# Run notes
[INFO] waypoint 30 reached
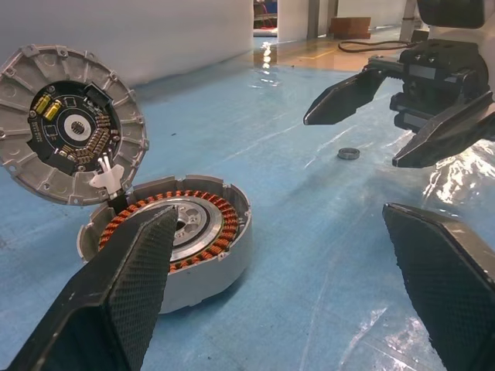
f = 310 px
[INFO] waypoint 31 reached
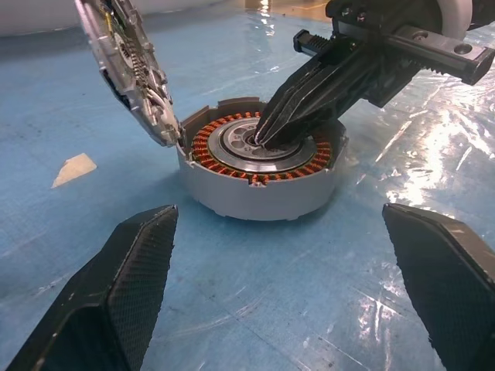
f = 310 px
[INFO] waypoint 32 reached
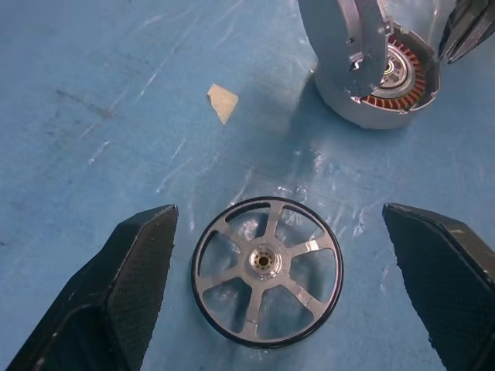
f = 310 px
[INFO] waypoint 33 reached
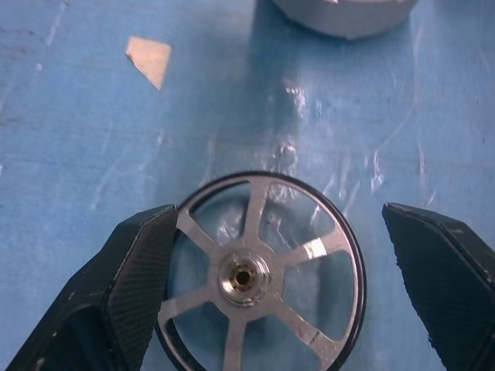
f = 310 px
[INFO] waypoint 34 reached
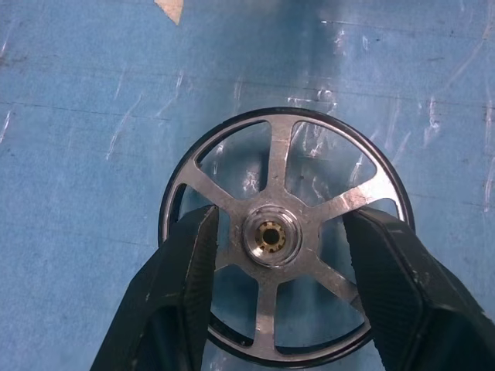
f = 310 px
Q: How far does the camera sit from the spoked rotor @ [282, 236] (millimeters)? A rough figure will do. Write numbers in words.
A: Ninety-nine millimetres.
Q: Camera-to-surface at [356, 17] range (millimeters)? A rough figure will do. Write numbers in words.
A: One hundred thirty-nine millimetres.
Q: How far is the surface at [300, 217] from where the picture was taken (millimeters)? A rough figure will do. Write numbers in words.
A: Ninety-nine millimetres.
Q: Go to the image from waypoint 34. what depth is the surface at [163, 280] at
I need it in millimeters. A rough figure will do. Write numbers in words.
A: Sixty-seven millimetres.
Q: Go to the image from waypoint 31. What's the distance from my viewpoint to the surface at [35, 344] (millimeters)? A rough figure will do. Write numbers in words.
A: Fifty-three millimetres.
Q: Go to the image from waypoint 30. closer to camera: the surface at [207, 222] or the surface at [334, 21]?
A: The surface at [207, 222].
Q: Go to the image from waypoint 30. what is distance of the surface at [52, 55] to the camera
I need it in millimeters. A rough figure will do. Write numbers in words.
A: One hundred seventy-two millimetres.
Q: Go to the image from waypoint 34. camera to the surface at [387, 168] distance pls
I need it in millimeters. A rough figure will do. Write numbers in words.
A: One hundred six millimetres.
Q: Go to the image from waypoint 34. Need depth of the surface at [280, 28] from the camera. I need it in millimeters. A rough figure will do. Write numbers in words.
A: One hundred thirty-nine millimetres.
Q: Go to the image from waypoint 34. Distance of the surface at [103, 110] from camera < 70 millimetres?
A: No.
